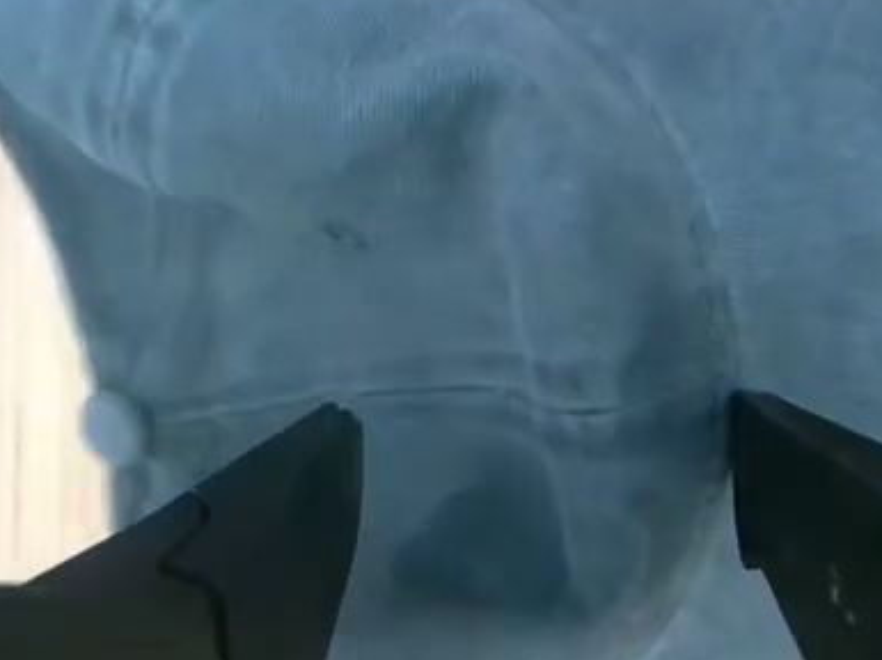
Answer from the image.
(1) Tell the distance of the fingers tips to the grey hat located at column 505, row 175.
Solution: About 1.4 inches.
